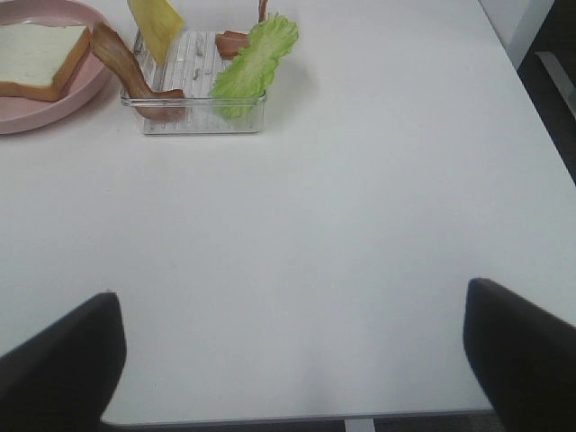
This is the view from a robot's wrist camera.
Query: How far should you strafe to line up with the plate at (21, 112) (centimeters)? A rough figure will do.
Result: 26 centimeters left
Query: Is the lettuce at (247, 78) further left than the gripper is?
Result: Yep
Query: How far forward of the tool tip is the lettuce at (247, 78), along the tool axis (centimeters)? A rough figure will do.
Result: 35 centimeters
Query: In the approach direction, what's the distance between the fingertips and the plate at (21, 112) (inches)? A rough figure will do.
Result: 14 inches
